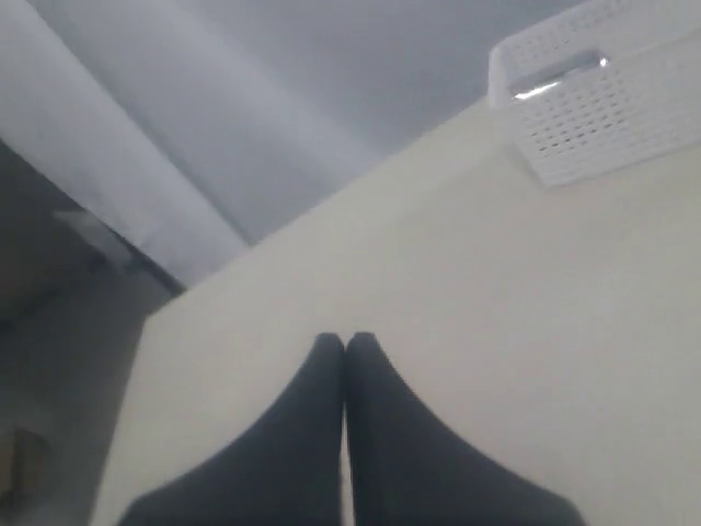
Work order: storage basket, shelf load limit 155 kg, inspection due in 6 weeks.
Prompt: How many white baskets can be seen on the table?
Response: There is one white basket on the table.

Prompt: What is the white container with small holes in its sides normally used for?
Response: It is normally used for holding and organising small items.

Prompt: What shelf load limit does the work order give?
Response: 155 kg

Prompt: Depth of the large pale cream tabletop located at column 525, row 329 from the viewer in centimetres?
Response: 36.3

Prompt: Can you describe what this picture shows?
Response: A tilted, slightly blurry view shows a pale cream tabletop with a white perforated basket at the upper right, a grey backdrop behind it, and dark gripper fingers at the bottom.

